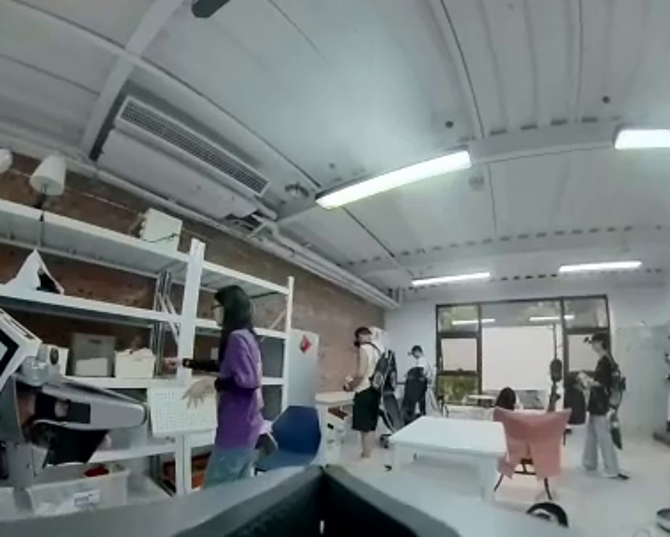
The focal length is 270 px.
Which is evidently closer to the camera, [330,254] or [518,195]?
[518,195]

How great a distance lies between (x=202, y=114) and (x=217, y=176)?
1.643 ft

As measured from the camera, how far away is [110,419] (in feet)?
0.581

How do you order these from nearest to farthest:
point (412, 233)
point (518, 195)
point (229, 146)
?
point (229, 146)
point (518, 195)
point (412, 233)

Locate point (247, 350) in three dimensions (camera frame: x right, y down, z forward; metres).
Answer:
(-0.425, 0.381, 1.196)

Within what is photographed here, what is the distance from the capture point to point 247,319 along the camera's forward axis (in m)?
1.343

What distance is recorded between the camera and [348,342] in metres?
4.476

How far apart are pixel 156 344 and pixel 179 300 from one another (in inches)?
18.35

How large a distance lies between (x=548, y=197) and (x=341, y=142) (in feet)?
7.113

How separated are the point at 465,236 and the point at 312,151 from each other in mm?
2293

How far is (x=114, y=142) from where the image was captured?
5.056 ft

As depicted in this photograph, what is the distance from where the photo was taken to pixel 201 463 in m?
1.615

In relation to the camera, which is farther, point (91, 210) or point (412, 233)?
point (412, 233)

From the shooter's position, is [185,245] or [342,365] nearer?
[185,245]

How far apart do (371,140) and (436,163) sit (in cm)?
62.0

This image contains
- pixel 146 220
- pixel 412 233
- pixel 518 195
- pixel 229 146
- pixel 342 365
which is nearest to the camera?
pixel 146 220

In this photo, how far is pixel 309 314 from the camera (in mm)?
3749

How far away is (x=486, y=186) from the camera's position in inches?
97.97

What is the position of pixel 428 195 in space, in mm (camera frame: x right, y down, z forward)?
(954, -774, 2754)

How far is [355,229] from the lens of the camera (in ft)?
11.469

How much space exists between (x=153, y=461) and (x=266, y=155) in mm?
2733

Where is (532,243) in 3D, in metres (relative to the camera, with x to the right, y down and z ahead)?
(2.577, -0.440, 3.146)

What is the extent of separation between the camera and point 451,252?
374.1 cm
